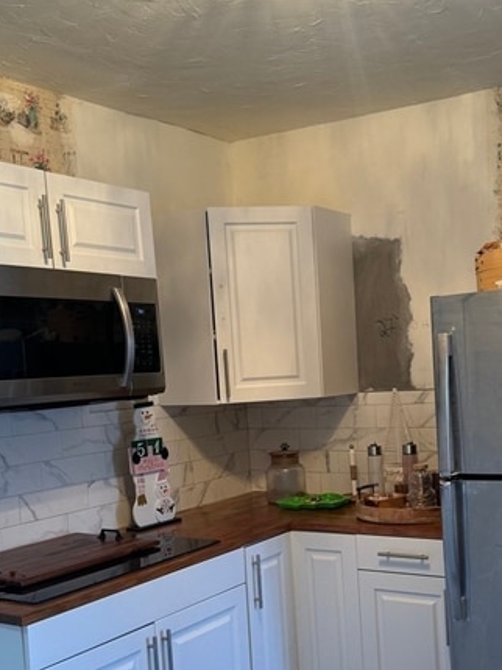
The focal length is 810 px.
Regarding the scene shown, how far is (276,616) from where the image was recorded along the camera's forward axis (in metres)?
2.79

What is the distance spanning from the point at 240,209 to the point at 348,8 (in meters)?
0.92

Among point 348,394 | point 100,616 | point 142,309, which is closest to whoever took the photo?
point 100,616

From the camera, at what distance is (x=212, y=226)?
3.11m

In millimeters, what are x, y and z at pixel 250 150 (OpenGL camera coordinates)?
(3, 814, -3739)

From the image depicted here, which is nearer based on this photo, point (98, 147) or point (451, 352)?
point (451, 352)

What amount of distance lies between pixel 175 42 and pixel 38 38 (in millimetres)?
395

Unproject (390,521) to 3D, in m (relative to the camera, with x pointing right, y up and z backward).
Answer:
(0.48, -0.65, -2.76)

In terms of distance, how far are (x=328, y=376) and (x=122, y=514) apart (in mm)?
948

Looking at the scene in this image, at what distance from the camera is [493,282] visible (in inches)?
104

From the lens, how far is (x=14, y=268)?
90.3 inches

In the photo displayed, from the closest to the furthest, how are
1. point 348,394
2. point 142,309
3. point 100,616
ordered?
point 100,616 < point 142,309 < point 348,394

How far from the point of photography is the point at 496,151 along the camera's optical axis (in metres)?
3.12

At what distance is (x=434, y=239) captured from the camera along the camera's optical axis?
3259 mm

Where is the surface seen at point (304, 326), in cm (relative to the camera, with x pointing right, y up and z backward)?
(21, 3, -317)

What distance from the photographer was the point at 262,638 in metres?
2.72

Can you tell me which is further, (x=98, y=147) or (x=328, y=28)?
(x=98, y=147)

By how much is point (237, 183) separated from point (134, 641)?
2185 mm

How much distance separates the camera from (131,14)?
238cm

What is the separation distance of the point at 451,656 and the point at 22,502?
145 centimetres

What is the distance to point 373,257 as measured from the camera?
3.41 m

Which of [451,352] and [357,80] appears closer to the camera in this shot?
[451,352]

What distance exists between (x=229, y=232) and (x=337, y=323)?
566 millimetres
